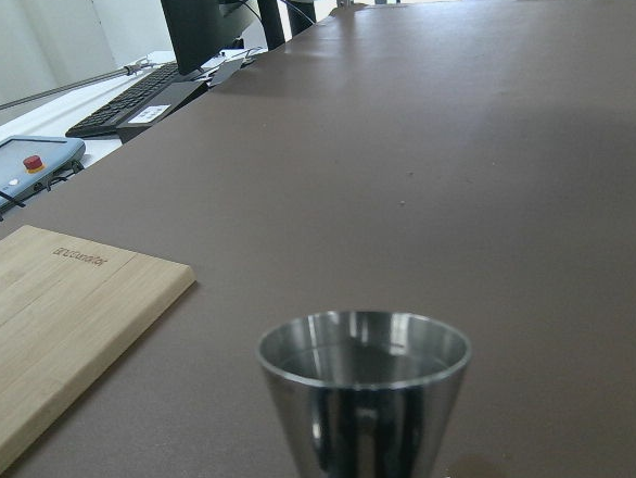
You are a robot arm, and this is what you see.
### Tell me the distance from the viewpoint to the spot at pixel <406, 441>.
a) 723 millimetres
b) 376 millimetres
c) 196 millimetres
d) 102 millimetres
d) 102 millimetres

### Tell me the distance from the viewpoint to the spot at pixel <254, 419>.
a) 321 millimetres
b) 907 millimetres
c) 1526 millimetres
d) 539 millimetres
a) 321 millimetres

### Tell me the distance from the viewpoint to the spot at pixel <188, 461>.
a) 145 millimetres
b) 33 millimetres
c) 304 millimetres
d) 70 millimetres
c) 304 millimetres

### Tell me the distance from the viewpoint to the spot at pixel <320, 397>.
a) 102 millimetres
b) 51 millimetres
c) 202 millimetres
a) 102 millimetres

